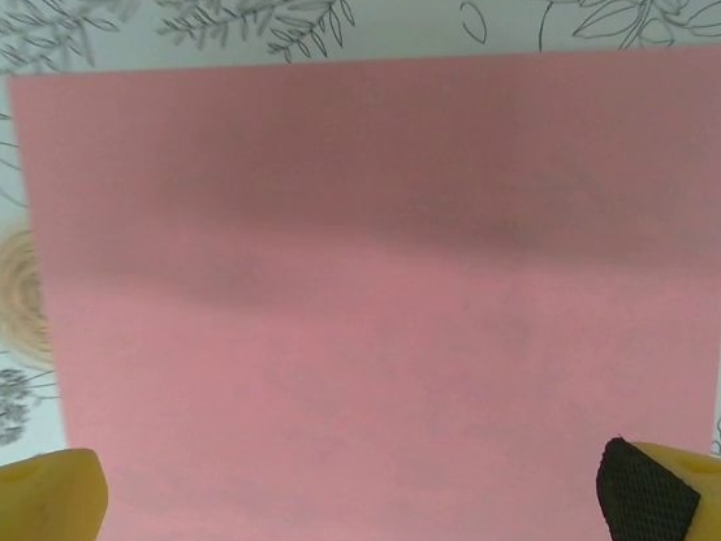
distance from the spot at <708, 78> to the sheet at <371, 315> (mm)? 110
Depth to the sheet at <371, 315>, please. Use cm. 14.1
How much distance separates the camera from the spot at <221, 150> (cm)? 13.1
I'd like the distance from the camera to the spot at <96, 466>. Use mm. 90
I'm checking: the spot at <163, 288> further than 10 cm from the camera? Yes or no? Yes.
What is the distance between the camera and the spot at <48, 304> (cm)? 13.5
